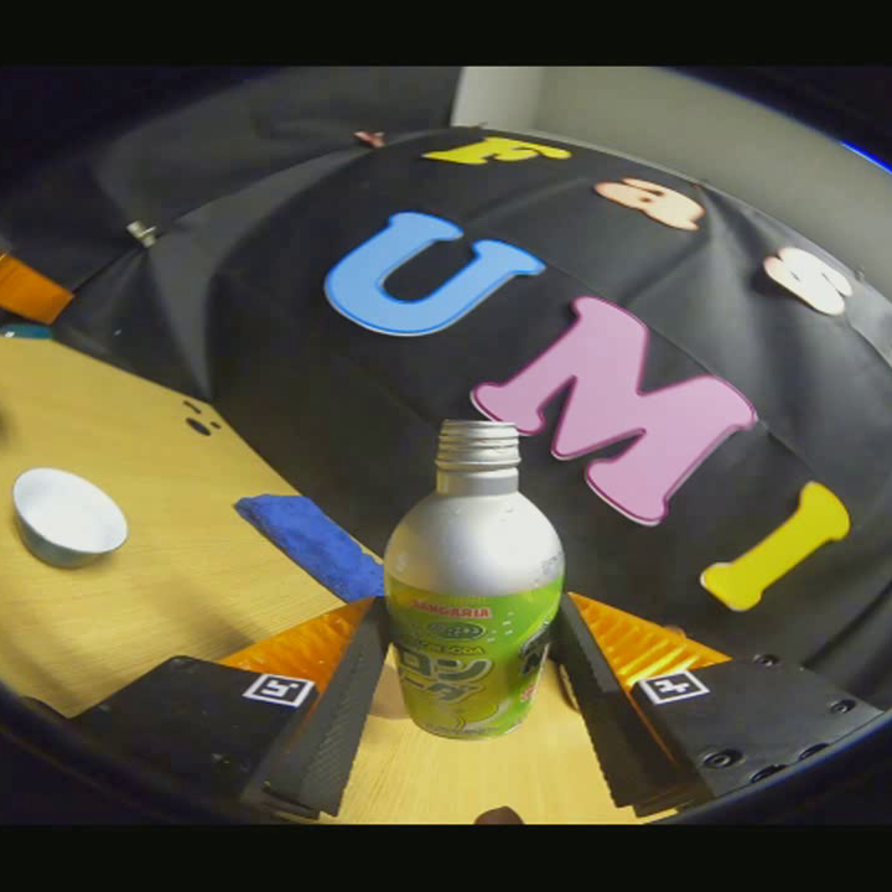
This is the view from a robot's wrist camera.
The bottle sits 12 cm from the camera.
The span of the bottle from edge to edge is 6 cm.
